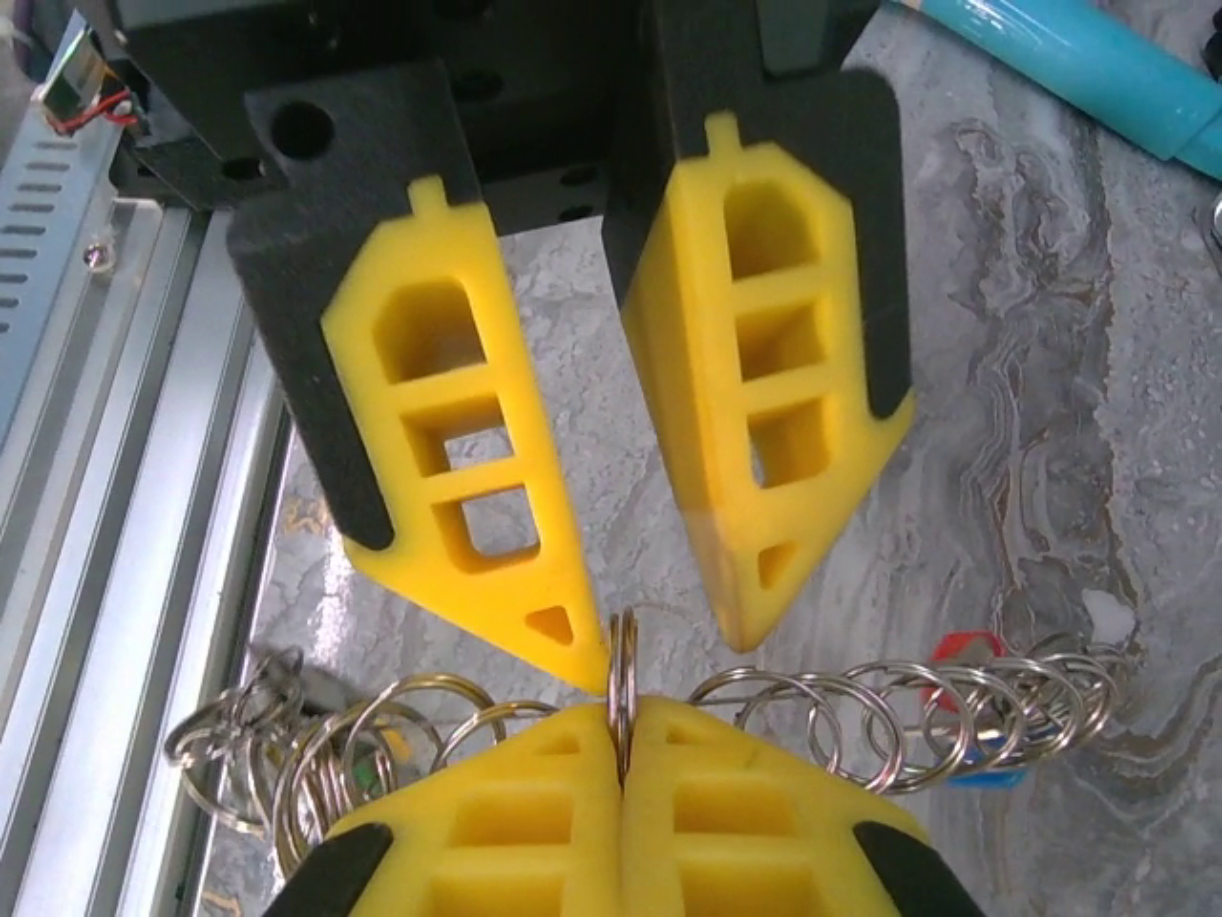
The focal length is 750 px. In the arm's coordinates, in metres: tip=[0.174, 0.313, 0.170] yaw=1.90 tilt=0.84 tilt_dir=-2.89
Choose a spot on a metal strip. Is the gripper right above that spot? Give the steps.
Metal strip: at (90, 812)
Where the gripper would land: (582, 760)
Offset right in the picture ≈ -0.148 m
Offset up in the picture ≈ -0.014 m
Picture right, in the arm's axes = (cos(yaw), sin(yaw)) = (cos(1.90), sin(1.90)) = (-0.323, 0.946)
Picture up, in the arm's axes = (-sin(yaw), cos(yaw)) = (-0.946, -0.323)
Move = offset right × picture right + offset up × picture up = -0.148 × (-0.323, 0.946) + (-0.014) × (-0.946, -0.323) = (0.061, -0.135) m
New position = tip + move = (0.174, 0.313) + (0.061, -0.135) = (0.235, 0.178) m
Distance to move = √(0.061² + (-0.135)²) = 0.148 m
Lined up (within 0.02 m)? 0.148 ≥ 0.02, so no
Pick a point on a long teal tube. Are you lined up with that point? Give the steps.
Long teal tube: at (1159, 104)
Where the gripper would land: (582, 760)
Offset right in the picture ≈ 0.244 m
Offset up in the picture ≈ 0.253 m
Picture right, in the arm's axes = (cos(yaw), sin(yaw)) = (cos(1.90), sin(1.90)) = (-0.323, 0.946)
Picture up, in the arm's axes = (-sin(yaw), cos(yaw)) = (-0.946, -0.323)
Move = offset right × picture right + offset up × picture up = 0.244 × (-0.323, 0.946) + 0.253 × (-0.946, -0.323) = (-0.318, 0.149) m
New position = tip + move = (0.174, 0.313) + (-0.318, 0.149) = (-0.144, 0.462) m
Distance to move = √((-0.318)² + 0.149²) = 0.351 m
Lined up (within 0.02 m)? 0.351 ≥ 0.02, so no
